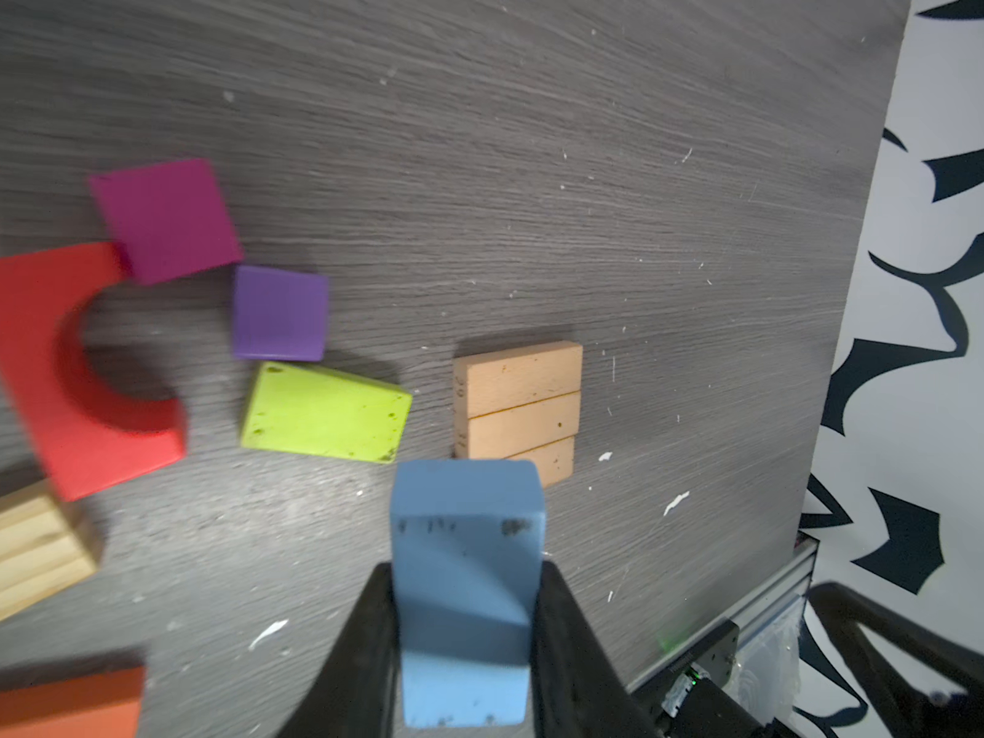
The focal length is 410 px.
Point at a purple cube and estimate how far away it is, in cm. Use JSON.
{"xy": [279, 312], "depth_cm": 14.2}
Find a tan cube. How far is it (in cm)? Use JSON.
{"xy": [2, 555], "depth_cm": 11.8}
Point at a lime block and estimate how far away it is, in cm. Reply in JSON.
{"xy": [325, 412], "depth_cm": 15.8}
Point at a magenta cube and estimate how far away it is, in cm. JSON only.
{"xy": [165, 217], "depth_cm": 12.1}
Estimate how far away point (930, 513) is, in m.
0.462
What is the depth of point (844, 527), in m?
0.529
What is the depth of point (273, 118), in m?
0.144
